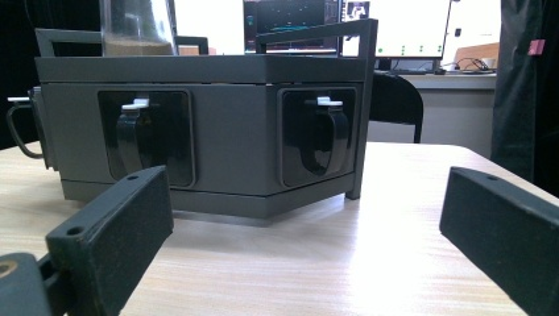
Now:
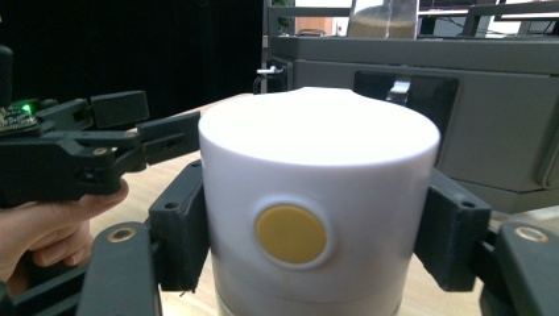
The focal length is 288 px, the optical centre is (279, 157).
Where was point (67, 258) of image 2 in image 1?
out of view
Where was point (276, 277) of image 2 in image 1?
out of view
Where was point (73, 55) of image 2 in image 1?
out of view
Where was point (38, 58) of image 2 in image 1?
out of view
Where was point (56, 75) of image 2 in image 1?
out of view
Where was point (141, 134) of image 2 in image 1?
out of view
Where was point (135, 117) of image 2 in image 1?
out of view
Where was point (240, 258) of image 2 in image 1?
out of view
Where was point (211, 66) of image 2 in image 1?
hidden
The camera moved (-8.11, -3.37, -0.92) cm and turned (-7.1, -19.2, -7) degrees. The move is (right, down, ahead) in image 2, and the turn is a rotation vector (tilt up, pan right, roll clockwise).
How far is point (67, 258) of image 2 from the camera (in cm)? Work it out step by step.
Match in image 1: out of view, so can't triangulate
Depth ≈ 18.8 cm
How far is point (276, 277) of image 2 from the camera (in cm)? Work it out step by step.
Match in image 1: out of view, so can't triangulate
Depth ≈ 6.6 cm
